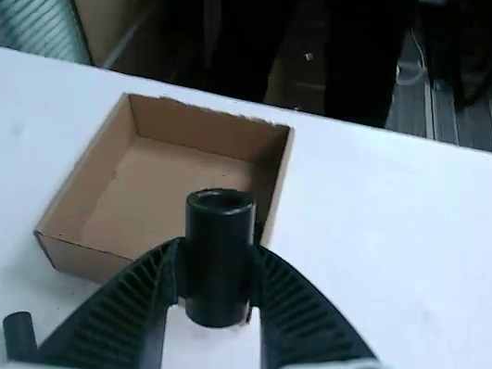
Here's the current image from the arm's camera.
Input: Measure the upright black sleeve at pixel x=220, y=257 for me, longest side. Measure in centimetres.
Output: 4.7
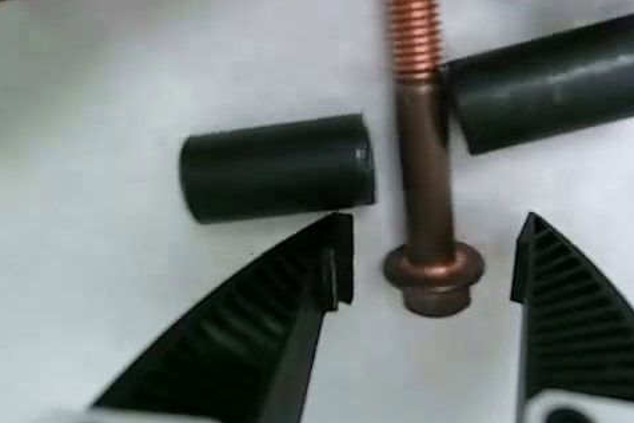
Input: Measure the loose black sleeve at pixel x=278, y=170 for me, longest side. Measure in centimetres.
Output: 3.8
